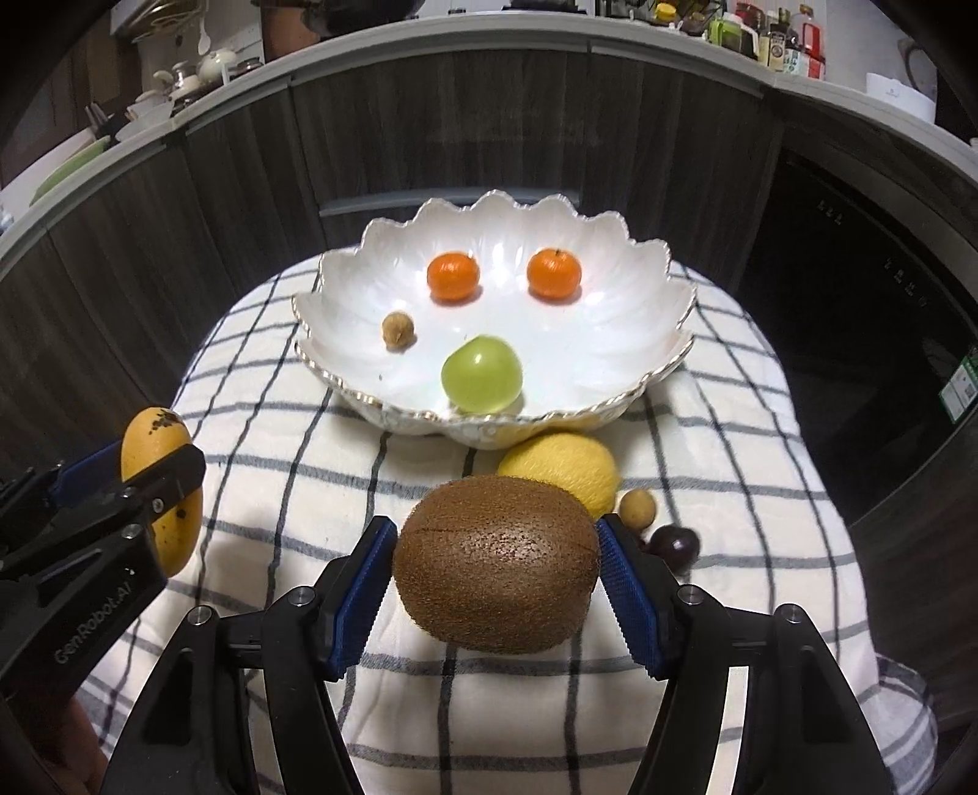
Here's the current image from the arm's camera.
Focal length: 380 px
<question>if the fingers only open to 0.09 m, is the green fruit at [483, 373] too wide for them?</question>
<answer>No.</answer>
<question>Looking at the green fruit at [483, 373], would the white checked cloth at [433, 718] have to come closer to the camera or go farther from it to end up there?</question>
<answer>farther</answer>
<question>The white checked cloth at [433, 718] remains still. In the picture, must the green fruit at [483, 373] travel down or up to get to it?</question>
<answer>down</answer>
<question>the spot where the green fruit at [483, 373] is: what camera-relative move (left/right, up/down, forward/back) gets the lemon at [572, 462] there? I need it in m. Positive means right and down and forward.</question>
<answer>-0.042, -0.046, 0.044</answer>
